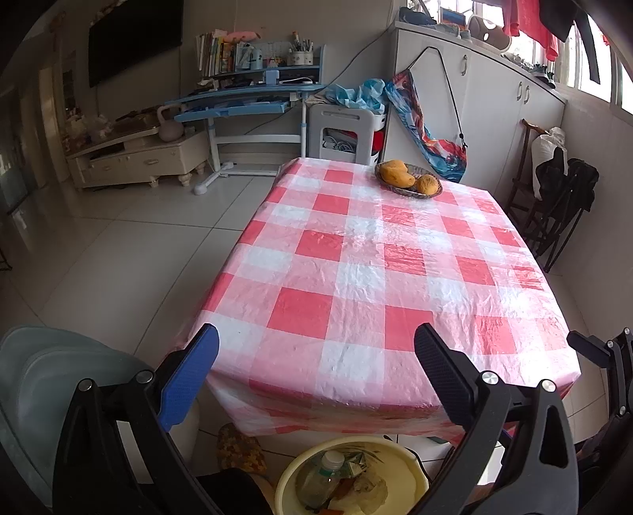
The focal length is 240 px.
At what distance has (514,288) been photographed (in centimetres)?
26.6

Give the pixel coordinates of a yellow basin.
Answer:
(411, 471)

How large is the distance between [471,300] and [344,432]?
0.964ft

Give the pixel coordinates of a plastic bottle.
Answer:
[323, 473]

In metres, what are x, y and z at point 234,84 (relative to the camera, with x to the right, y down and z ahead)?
(-0.490, -1.048, 1.148)

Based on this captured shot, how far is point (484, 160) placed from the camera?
3.606 feet

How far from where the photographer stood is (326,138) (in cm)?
122.1

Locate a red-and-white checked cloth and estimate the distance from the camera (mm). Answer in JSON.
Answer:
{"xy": [356, 277], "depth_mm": 279}

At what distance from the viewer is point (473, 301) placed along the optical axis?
25.3 cm

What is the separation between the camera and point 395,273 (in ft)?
0.939

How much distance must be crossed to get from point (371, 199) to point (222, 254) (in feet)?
2.360

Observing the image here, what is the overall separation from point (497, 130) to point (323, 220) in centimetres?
136.7

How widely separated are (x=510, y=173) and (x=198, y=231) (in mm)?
1823

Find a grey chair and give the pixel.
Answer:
[47,376]

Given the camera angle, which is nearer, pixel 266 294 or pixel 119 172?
pixel 266 294

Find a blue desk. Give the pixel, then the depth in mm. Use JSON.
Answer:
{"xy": [245, 103], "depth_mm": 891}

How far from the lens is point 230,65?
104.1cm

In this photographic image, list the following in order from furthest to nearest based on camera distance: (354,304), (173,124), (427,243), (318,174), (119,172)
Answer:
(119,172), (173,124), (318,174), (427,243), (354,304)

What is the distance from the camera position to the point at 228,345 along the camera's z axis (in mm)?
204

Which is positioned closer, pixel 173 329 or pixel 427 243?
pixel 427 243

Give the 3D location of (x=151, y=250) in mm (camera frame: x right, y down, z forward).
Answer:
(-756, -34, 946)

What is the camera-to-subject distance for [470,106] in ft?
3.005
